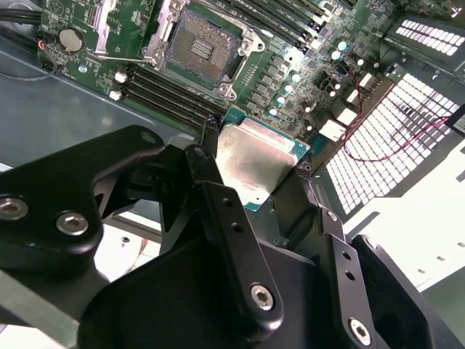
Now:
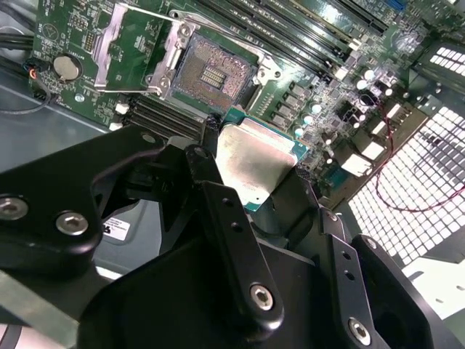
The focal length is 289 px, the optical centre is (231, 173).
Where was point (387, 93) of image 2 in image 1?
[359, 63]
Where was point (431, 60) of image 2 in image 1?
[397, 32]
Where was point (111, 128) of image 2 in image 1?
[111, 96]
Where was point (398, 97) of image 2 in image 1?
[370, 67]
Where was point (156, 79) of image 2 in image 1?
[151, 50]
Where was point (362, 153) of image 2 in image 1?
[338, 119]
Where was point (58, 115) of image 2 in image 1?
[63, 84]
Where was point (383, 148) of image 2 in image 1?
[356, 114]
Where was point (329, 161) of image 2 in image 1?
[309, 128]
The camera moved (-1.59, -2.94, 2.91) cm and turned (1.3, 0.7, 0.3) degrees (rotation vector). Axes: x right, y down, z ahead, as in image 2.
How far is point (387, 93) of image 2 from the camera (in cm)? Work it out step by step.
In image 1: (359, 63)
Lens distortion: small
Corrected for the turn = (359, 63) rotated by (-1.3, -0.7, -0.3) degrees = (353, 70)
Parallax in x = 353 - 387 = -34 px
Pixels from centre = 353 - 231 = 122 px
Depth = (focal length * move right - pixels from centre * move ahead) / parallax = (289 * (-1.59) - 122 * 2.91) / (-34) = (-459.51 - 355.02) / (-34) = -814.53 / (-34) = 24.0 cm
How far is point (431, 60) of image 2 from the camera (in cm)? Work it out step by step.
In image 1: (397, 32)
Lens distortion: small
Corrected for the turn = (397, 32) rotated by (-1.3, -0.7, -0.3) degrees = (390, 40)
Parallax in x = 390 - 431 = -41 px
Pixels from centre = 390 - 231 = 159 px
Depth = (focal length * move right - pixels from centre * move ahead) / parallax = (289 * (-1.59) - 159 * 2.91) / (-41) = (-459.51 - 462.69) / (-41) = -922.2 / (-41) = 22.5 cm
